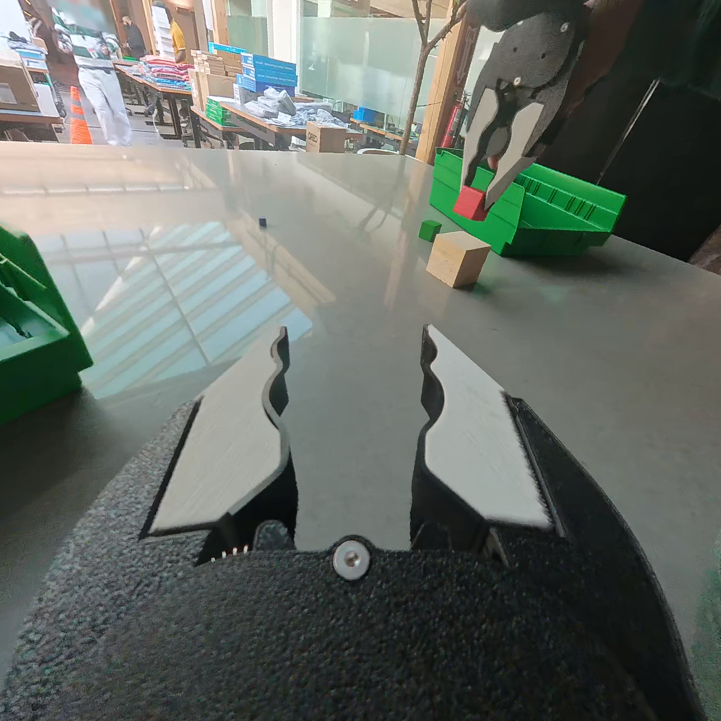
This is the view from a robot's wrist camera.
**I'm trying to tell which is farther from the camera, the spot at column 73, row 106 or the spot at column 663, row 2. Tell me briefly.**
Looks like the spot at column 73, row 106.

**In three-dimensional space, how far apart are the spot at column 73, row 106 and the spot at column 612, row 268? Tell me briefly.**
Around 559 cm, point to point.

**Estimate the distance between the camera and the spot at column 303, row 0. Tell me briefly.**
Approximately 456 cm.

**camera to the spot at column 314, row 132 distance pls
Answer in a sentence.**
The spot at column 314, row 132 sits about 220 cm away.

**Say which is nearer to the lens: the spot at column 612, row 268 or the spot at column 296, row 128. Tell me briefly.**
Should be the spot at column 612, row 268.

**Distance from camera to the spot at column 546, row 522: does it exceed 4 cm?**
yes

